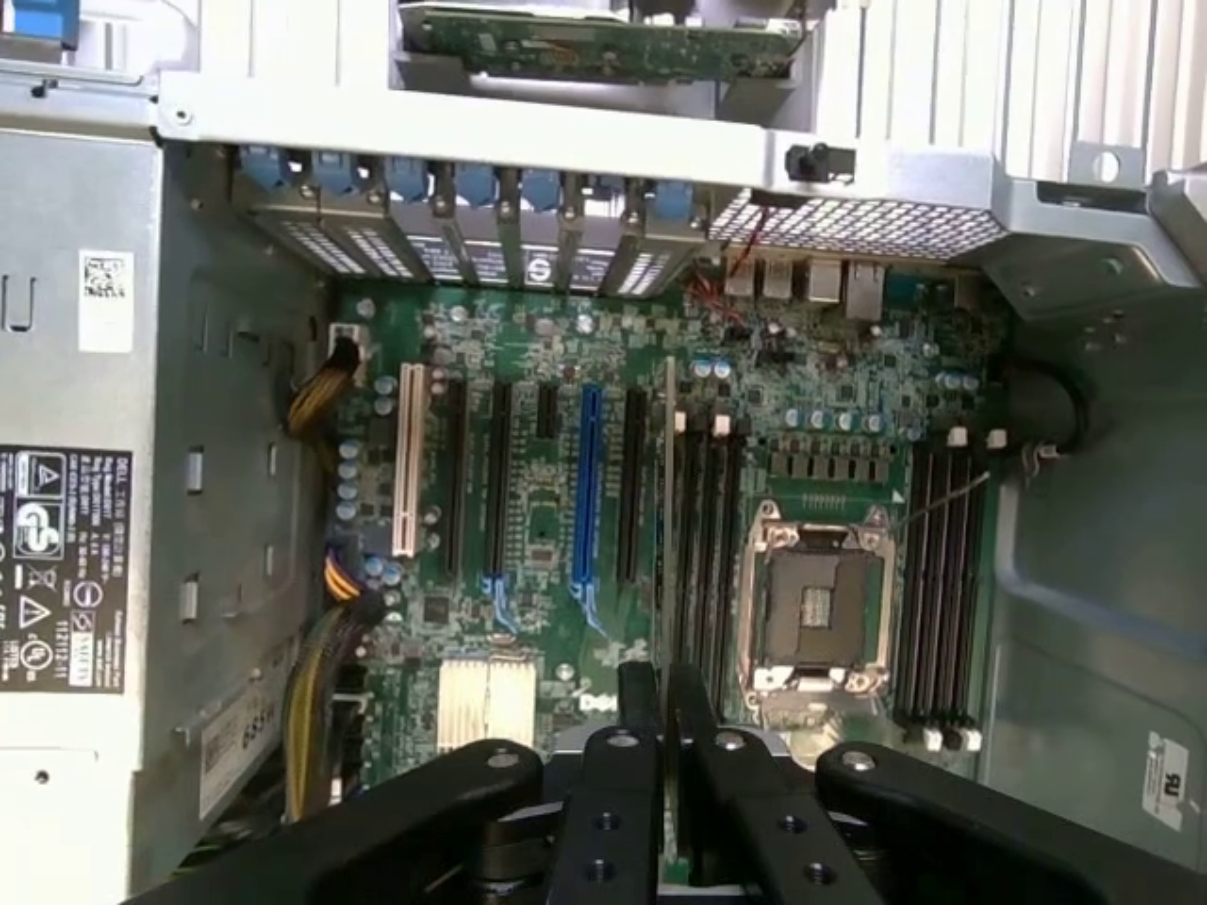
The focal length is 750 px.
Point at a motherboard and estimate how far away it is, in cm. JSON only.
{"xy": [736, 481], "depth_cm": 35.3}
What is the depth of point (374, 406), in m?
0.338
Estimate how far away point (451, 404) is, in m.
0.335
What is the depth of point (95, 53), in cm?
20.5
